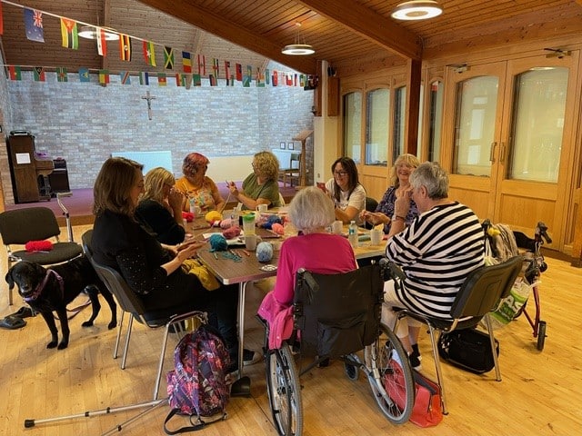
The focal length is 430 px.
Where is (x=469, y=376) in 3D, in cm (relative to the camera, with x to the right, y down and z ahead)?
(97, 86, 232)

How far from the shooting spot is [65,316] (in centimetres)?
271

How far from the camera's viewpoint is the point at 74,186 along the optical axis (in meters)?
9.41

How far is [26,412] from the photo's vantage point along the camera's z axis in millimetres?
2078

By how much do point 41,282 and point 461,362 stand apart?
246 cm

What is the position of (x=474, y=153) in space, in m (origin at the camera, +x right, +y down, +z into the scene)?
(2.36, -0.84, 5.53)

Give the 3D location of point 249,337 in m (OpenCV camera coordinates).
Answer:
(-0.27, 0.79, 2.82)

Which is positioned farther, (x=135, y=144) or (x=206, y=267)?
(x=135, y=144)

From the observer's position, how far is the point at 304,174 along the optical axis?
8891 millimetres

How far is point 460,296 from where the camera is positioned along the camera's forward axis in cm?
188

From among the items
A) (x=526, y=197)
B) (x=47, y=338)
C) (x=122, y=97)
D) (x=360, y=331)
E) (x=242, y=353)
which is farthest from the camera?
(x=122, y=97)

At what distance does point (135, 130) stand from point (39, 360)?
26.2 feet

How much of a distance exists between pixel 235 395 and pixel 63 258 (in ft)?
6.20

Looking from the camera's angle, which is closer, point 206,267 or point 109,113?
point 206,267

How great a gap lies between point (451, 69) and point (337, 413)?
4.93m

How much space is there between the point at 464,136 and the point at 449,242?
4.18m

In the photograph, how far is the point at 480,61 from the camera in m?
5.18

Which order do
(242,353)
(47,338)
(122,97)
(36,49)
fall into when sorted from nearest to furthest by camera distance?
(242,353) → (47,338) → (36,49) → (122,97)

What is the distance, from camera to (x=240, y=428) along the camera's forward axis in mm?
1937

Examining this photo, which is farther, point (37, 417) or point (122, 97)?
point (122, 97)

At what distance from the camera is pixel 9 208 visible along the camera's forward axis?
280 inches

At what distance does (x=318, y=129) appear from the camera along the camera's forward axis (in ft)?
26.7

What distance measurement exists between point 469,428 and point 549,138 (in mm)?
3881
